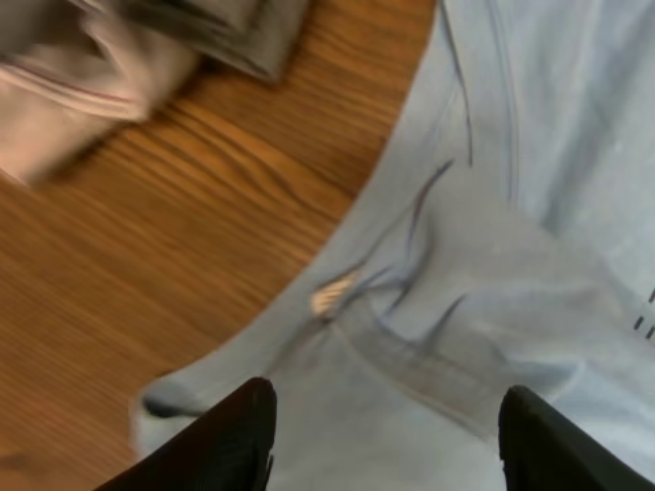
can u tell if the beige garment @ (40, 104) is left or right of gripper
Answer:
Left.
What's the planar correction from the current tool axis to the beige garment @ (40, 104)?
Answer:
0.127 metres to the left, 0.049 metres up.
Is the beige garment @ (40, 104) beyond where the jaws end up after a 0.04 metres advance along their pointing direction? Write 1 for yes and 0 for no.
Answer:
1
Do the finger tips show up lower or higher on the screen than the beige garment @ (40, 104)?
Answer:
Lower.
